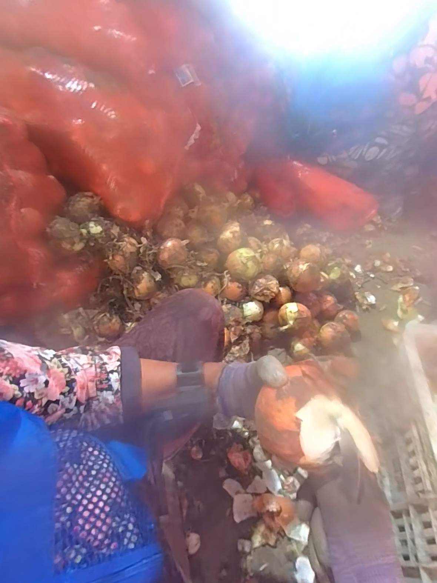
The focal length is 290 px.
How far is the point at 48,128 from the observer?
0.661 meters

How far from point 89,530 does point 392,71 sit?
146.7 centimetres

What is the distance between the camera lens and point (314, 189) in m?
1.300

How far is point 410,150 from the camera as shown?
48.78 inches

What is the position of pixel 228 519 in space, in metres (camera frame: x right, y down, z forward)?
(0.021, 0.498, 0.633)

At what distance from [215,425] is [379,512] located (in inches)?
7.36

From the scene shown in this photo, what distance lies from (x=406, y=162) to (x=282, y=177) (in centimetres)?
54.3

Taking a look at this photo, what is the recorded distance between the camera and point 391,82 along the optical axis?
1.066m

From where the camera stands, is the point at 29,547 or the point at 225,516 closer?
the point at 29,547

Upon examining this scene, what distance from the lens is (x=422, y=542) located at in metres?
0.373

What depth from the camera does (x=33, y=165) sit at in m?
0.687

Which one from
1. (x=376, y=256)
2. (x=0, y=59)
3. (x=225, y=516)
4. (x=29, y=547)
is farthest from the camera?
(x=376, y=256)

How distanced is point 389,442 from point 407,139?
1235 millimetres

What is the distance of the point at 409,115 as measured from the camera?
113.5 centimetres

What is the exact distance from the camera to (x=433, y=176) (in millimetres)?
1384

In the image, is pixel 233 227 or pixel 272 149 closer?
pixel 233 227

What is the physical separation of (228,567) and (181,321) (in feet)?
1.729

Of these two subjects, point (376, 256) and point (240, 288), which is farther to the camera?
point (376, 256)

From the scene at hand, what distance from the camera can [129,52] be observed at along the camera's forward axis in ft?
2.186

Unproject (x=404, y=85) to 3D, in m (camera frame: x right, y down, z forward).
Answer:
(0.676, -0.751, 1.056)

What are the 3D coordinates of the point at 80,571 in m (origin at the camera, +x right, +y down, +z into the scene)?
(-0.099, 0.201, 0.209)

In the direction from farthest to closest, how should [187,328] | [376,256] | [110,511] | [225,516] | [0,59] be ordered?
[376,256]
[0,59]
[225,516]
[187,328]
[110,511]

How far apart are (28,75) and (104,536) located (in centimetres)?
88.6
